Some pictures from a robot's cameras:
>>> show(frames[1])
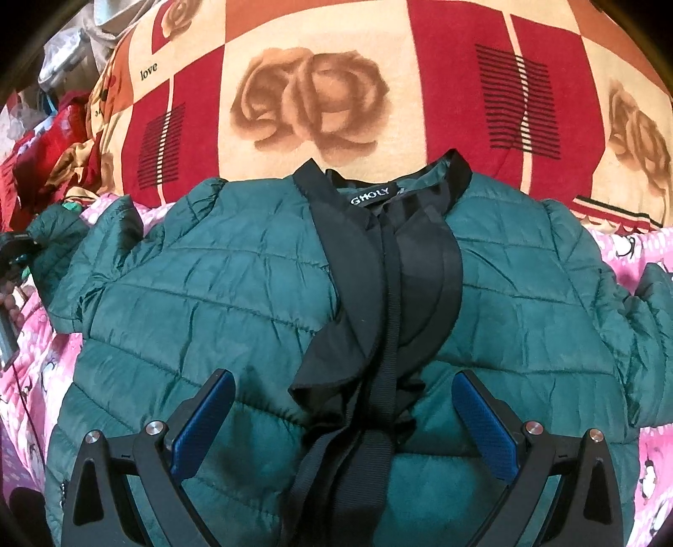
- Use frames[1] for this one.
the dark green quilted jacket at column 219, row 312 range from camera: 5.9 inches.
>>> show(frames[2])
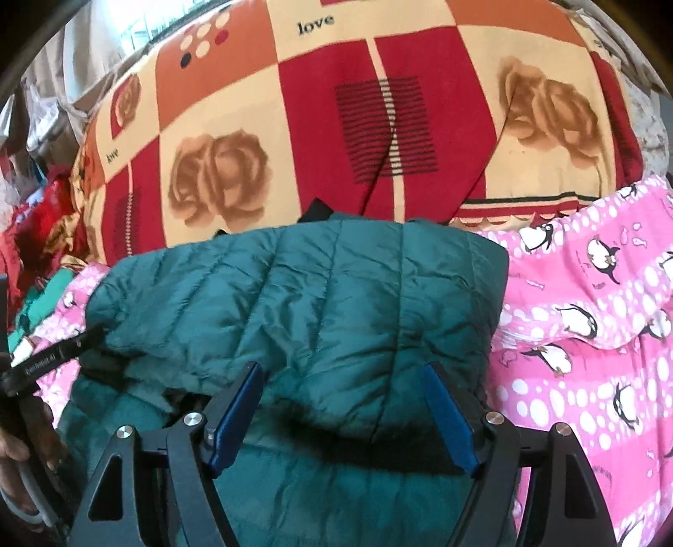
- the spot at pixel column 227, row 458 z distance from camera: 2.5 inches.
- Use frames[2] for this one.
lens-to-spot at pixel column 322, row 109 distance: 10.5 inches.
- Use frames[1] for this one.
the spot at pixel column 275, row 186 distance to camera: 9.6 inches.
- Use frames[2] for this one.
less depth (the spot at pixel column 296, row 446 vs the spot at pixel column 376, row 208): The spot at pixel column 296, row 446.
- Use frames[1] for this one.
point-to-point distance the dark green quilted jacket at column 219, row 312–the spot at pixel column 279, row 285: 1.6 inches.
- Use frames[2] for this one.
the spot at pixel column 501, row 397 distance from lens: 6.1 inches.
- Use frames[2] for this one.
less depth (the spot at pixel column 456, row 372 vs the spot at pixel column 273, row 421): The spot at pixel column 456, row 372.
